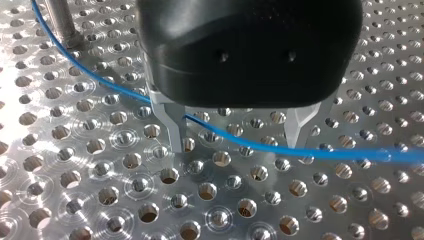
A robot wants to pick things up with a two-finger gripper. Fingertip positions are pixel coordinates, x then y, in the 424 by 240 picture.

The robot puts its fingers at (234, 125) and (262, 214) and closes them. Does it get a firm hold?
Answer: No

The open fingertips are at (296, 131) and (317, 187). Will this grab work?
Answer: Yes

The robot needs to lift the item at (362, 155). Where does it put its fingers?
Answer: [[319, 137], [331, 180]]

